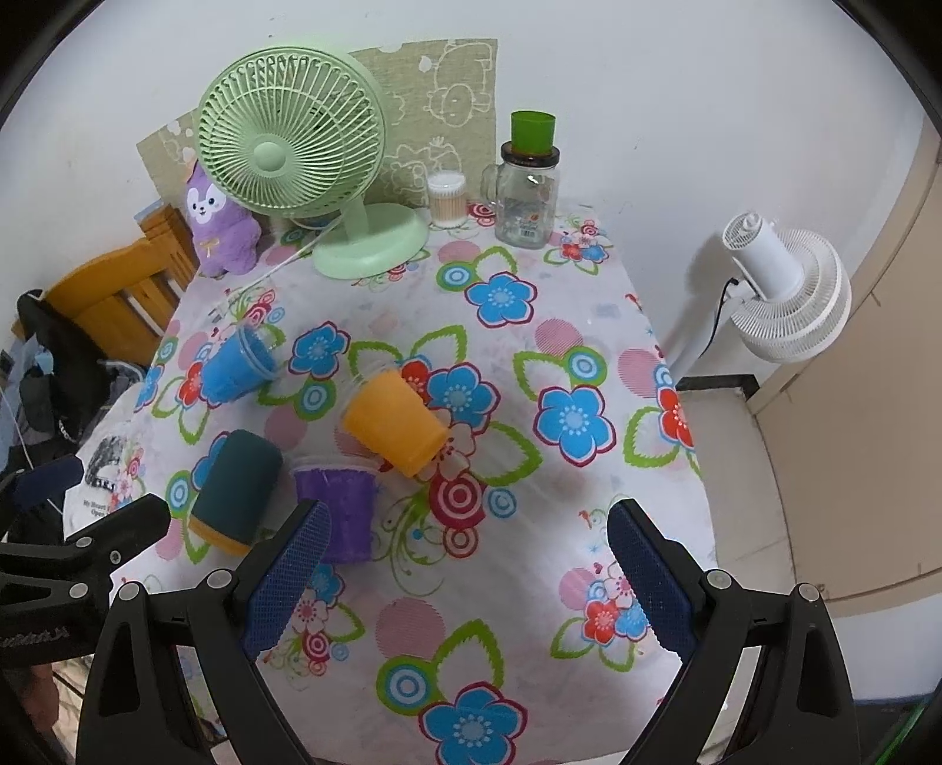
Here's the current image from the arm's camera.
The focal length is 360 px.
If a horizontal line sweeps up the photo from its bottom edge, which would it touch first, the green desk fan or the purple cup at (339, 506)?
The purple cup.

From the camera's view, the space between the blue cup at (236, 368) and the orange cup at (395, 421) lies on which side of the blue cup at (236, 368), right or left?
Right.

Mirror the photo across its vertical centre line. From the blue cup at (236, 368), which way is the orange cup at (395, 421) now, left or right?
Left.

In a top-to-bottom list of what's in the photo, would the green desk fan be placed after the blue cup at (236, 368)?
No.

